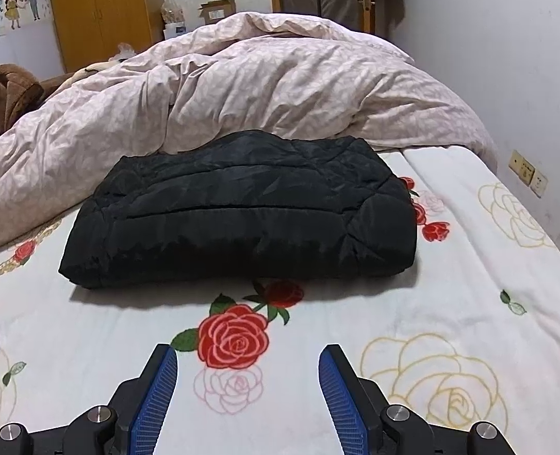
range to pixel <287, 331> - 35 cm.
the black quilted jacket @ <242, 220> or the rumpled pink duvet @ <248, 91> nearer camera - The black quilted jacket.
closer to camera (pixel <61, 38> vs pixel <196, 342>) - Pixel <196, 342>.
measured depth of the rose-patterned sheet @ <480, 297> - 36 cm.
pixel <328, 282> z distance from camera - 40 cm.
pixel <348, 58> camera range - 64 cm.
